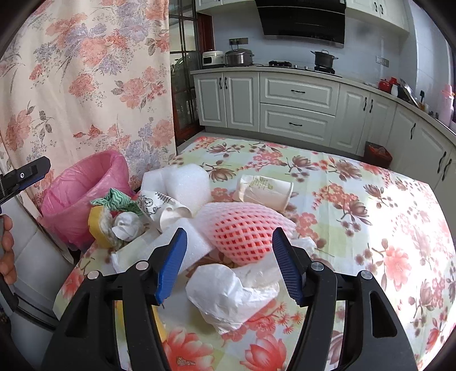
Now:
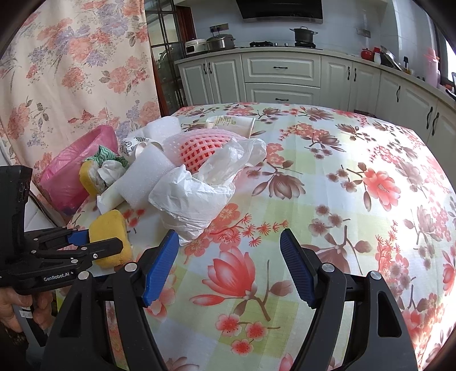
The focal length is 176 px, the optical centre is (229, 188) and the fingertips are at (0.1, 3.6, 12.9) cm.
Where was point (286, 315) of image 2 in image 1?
out of view
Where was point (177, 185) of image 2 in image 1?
[228, 298]
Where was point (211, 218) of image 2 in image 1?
[253, 314]
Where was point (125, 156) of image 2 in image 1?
[145, 215]
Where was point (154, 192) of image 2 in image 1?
[198, 294]
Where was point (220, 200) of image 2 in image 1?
[265, 303]
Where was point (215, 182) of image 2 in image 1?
[262, 285]
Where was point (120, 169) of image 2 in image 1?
[137, 223]
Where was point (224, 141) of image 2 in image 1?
[269, 229]
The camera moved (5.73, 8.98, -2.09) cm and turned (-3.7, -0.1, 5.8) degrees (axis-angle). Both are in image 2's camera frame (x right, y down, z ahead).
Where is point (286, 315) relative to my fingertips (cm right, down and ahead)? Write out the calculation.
In image 1: out of view, so can't triangulate
Depth by eye ≈ 11.8 cm
Right of the camera ≈ 5.0 cm
Down from the camera ≈ 11.0 cm
From the fingertips = (right, down, depth) - fingertips = (5.0, 11.0, 11.8) - (0.1, 3.6, 12.9) = (4.9, 7.4, -1.1) cm
Would closing now pinch that exact spot? no
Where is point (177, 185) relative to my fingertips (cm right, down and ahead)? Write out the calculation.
In image 1: (228, 298)
Lens distortion: too large to triangulate
Depth by eye ≈ 16.1 cm
Right of the camera = (x - centre x) × depth / focal length = (177 - 229) × 16.1 / 176 = -4.8 cm
Down from the camera = (y - centre y) × depth / focal length = (185 - 188) × 16.1 / 176 = -0.3 cm
From the fingertips = (right, down, depth) - fingertips = (-4.8, -0.3, 16.1) - (0.1, 3.6, 12.9) = (-4.9, -3.9, 3.2) cm
Would closing now pinch that exact spot? no
